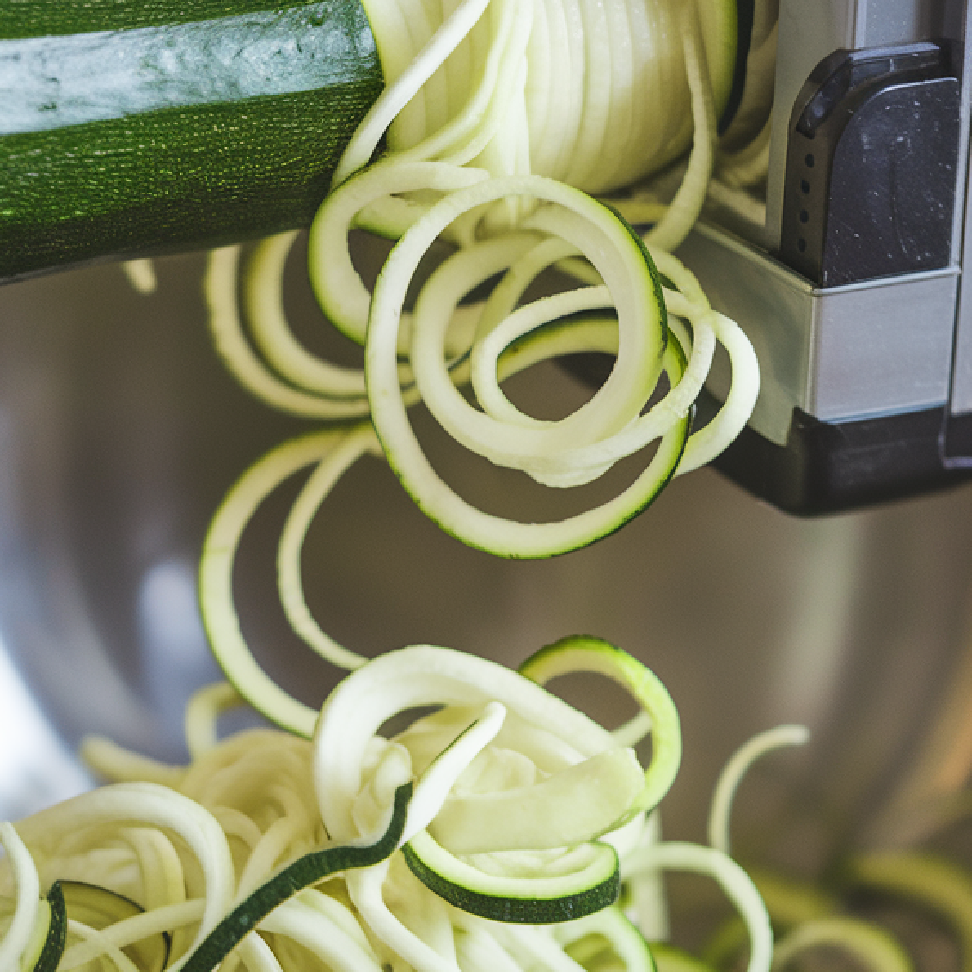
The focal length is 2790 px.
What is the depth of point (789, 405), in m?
0.460
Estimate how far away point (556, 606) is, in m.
0.599
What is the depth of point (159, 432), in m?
0.602
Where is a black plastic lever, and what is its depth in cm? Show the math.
Pixel: (871, 165)
Edge pixels: (843, 283), (904, 44)
Size in the image = sqrt((904 - 843)^2 + (283 - 44)^2) = 247 px
Real size: about 3.9 cm
Distance = focal length * real size / size in the image = 2790 * 3.9 / 247 = 44.1 cm
